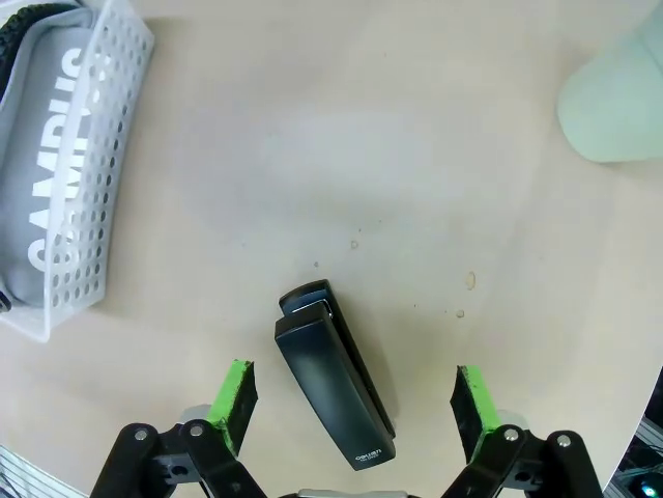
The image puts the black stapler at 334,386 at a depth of 18 cm.
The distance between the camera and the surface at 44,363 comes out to 24 cm.
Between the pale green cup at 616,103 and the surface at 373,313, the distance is 19 cm.
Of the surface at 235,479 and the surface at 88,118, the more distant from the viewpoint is the surface at 88,118.
